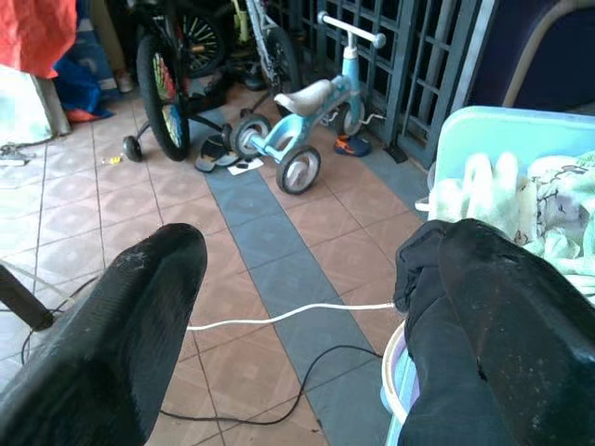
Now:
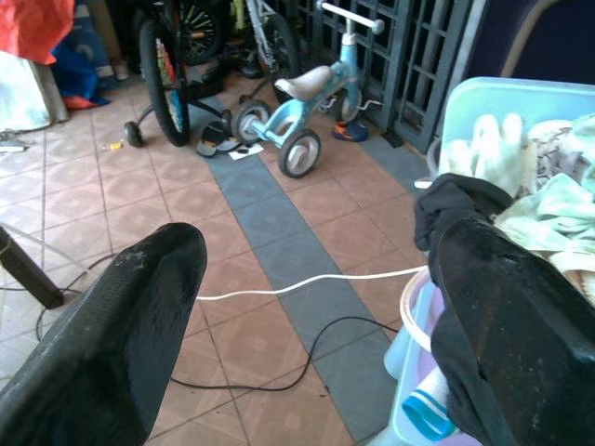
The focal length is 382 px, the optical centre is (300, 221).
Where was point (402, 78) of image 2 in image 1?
[405, 92]
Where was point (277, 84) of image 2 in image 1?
[276, 98]
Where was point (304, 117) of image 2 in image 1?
[304, 132]
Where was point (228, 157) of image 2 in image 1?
[227, 172]
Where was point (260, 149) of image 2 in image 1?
[260, 163]
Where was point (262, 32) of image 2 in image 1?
[264, 44]
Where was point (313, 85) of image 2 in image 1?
[313, 100]
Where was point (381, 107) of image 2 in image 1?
[384, 121]
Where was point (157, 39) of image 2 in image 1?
[156, 54]
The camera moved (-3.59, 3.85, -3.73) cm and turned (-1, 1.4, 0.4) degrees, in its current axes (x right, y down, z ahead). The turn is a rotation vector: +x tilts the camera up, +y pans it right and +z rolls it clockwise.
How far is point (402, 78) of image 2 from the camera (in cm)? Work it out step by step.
In image 1: (405, 92)
Lens distortion: small
Corrected for the turn = (405, 92) rotated by (1, -1.4, -0.4) degrees = (395, 85)
Parallax in x = 395 - 402 = -7 px, too small to triangulate
Depth by eye ≈ 141.8 cm
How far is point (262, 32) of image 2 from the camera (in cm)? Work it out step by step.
In image 1: (264, 44)
Lens distortion: small
Corrected for the turn = (264, 44) rotated by (1, -1.4, -0.4) degrees = (253, 36)
Parallax in x = 253 - 262 = -9 px, too small to triangulate
Depth by eye ≈ 162.1 cm
